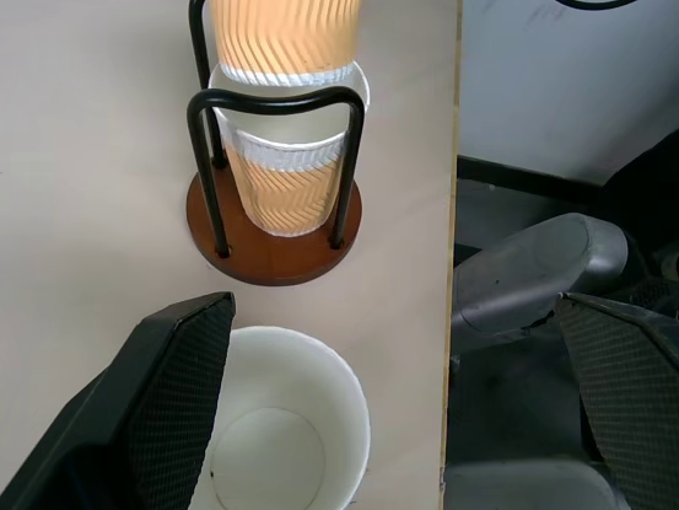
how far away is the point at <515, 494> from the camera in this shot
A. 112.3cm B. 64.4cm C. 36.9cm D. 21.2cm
C.
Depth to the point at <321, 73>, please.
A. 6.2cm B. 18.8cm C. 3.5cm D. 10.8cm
B.
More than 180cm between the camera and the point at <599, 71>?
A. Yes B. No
B.
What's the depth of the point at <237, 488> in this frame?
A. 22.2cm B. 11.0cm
A.
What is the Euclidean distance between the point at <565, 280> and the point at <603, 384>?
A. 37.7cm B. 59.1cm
A.
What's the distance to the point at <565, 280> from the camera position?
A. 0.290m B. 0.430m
B.
